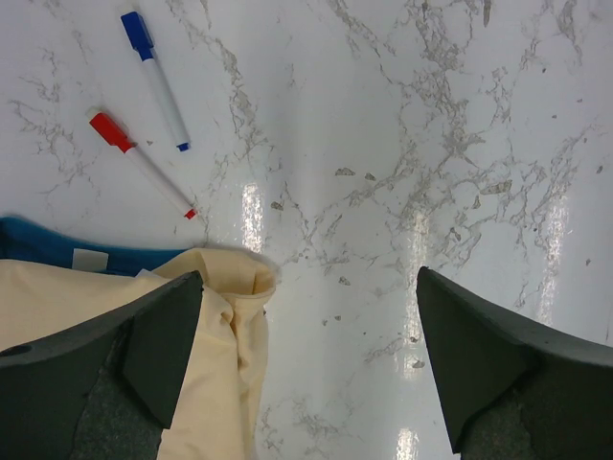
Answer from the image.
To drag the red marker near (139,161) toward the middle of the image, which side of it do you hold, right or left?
Right.
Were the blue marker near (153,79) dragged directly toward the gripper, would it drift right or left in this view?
Right.
